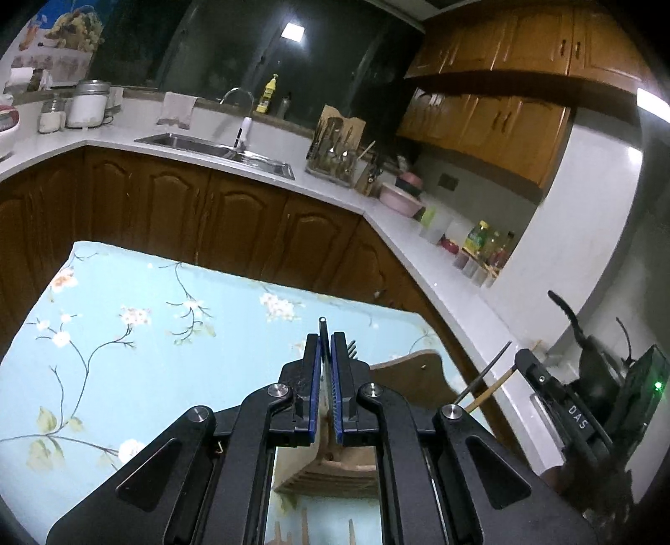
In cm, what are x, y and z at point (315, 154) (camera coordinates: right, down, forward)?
(-3.9, -68.0, 133.8)

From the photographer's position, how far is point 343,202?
45.50 inches

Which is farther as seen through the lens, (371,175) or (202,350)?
(371,175)

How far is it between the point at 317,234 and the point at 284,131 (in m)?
0.73

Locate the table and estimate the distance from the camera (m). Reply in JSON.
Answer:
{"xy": [147, 336], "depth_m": 0.278}

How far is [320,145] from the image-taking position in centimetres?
131.5

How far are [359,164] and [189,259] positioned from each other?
1.14 m

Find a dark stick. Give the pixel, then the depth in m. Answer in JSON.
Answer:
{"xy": [483, 374], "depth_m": 0.202}

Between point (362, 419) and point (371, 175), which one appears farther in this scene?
point (371, 175)

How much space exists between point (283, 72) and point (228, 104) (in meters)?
0.43

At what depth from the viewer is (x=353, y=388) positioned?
0.08 meters

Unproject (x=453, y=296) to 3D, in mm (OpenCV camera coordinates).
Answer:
(394, 63, 705)

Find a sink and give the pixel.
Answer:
(201, 146)

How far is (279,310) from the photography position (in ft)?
1.43

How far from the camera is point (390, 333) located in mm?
506

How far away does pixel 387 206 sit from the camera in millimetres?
1543

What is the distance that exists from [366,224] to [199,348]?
3.203 feet

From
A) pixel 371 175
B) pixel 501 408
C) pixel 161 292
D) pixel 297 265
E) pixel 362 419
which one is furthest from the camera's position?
pixel 371 175

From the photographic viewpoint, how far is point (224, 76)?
4.019 ft

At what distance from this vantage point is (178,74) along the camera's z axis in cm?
112.9
